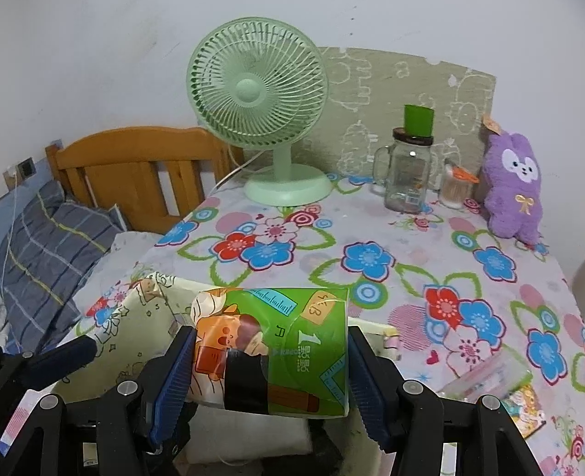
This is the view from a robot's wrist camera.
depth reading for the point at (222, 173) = 67.5 centimetres
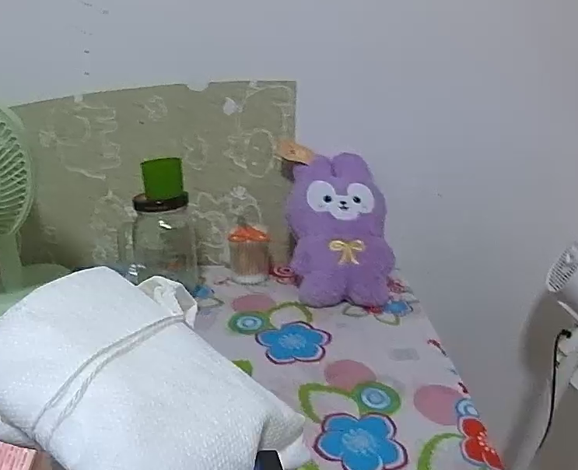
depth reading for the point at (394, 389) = 44.8 centimetres
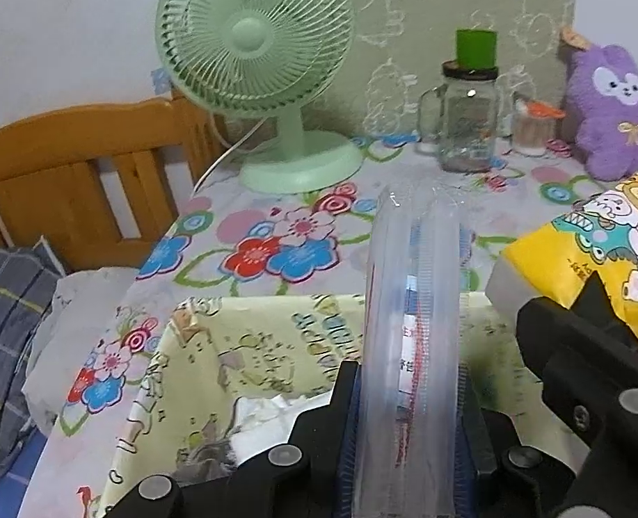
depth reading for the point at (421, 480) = 8.2 centimetres
